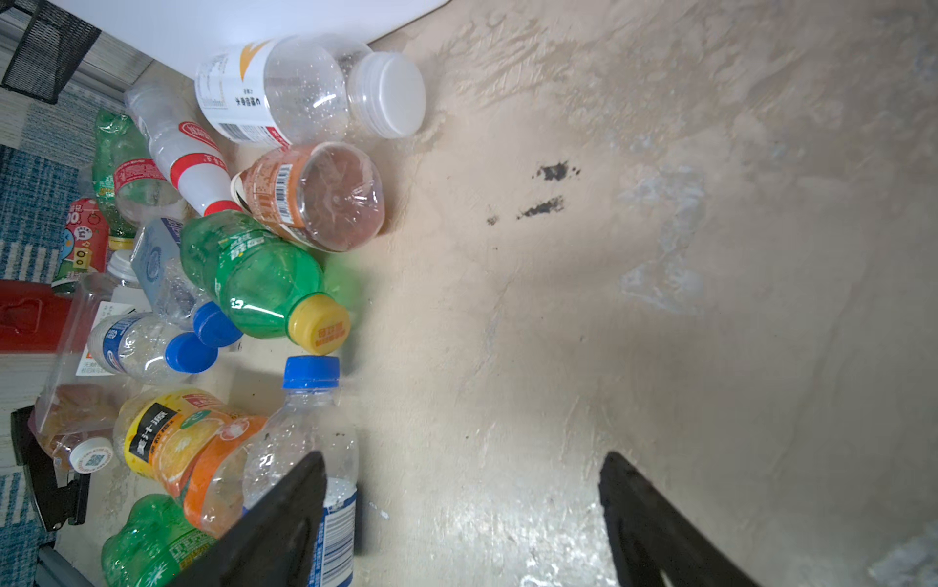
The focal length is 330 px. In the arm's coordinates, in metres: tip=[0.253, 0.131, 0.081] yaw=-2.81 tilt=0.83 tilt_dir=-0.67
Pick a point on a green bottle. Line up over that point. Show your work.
Green bottle: pixel (262, 276)
Going straight down, the gripper lands at: (540, 438)
Gap right in the picture ≈ -0.150 m
Gap up in the picture ≈ 0.078 m
Picture right, in the arm's axes = (cos(yaw), sin(yaw)) = (cos(-2.81), sin(-2.81)) = (-0.946, -0.326)
Picture up, in the arm's axes = (-sin(yaw), cos(yaw)) = (0.326, -0.946)
Move = gap right * picture right + gap up * picture up = -0.150 * (-0.946, -0.326) + 0.078 * (0.326, -0.946) = (0.167, -0.025) m
Goal = tip + move = (0.253, 0.131) + (0.167, -0.025) = (0.420, 0.106) m
Distance to move = sqrt(0.167^2 + (-0.025)^2) = 0.169 m
Lined up before moving (within 0.02 m)? 0.169 >= 0.02, so no
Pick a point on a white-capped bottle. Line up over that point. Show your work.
White-capped bottle: pixel (304, 88)
Going straight down, the gripper lands at: (540, 438)
Gap right in the picture ≈ -0.123 m
Gap up in the picture ≈ 0.186 m
Picture right, in the arm's axes = (cos(yaw), sin(yaw)) = (cos(-2.81), sin(-2.81)) = (-0.946, -0.326)
Picture up, in the arm's axes = (-sin(yaw), cos(yaw)) = (0.326, -0.946)
Move = gap right * picture right + gap up * picture up = -0.123 * (-0.946, -0.326) + 0.186 * (0.326, -0.946) = (0.177, -0.136) m
Goal = tip + move = (0.253, 0.131) + (0.177, -0.136) = (0.430, -0.005) m
Distance to move = sqrt(0.177^2 + (-0.136)^2) = 0.223 m
Lined up before moving (within 0.02 m)? 0.223 >= 0.02, so no
